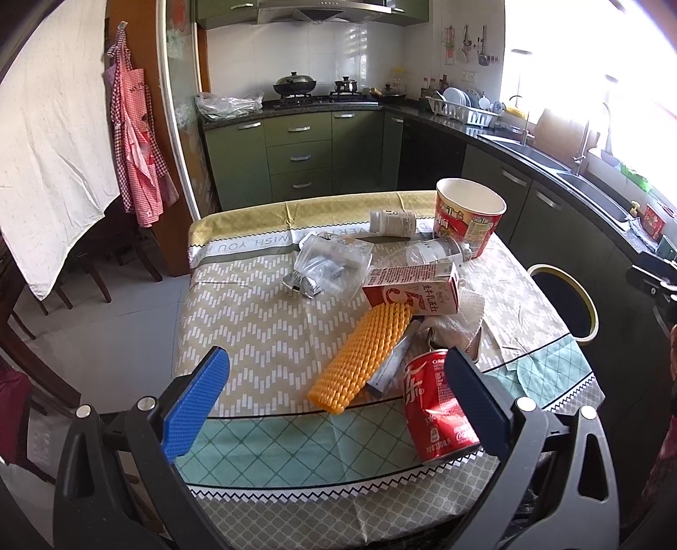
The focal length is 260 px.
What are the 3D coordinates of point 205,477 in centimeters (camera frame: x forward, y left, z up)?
(18.4, 13.5, -20.8)

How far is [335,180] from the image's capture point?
6.240 ft

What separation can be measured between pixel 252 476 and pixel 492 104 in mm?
1937

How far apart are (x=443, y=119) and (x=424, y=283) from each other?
57.51 inches

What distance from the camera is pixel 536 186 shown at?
27.30 inches

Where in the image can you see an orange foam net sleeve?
(364, 360)

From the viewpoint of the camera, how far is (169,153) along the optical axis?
93.6cm

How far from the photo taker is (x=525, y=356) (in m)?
0.279

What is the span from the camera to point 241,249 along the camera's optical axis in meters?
0.451

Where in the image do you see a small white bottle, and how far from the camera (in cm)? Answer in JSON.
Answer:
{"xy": [392, 221], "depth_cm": 44.3}

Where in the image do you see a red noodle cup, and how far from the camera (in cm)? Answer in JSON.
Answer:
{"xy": [468, 219], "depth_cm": 36.5}

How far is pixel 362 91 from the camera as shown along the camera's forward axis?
1705 millimetres

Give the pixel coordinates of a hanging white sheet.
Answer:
[51,126]

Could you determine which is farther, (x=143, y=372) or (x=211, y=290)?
(x=143, y=372)

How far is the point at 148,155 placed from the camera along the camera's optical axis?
865 mm

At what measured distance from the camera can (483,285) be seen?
380 millimetres

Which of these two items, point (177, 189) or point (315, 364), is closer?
point (315, 364)

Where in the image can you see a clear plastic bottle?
(432,251)

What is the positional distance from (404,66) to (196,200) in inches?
81.88

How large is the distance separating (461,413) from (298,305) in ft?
0.816

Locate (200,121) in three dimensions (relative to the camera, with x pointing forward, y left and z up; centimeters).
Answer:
(132.2, 89.5, 102.7)

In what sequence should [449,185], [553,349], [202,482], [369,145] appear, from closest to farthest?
[202,482], [553,349], [449,185], [369,145]

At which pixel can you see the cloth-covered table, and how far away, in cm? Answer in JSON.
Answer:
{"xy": [254, 322], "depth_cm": 33.7}
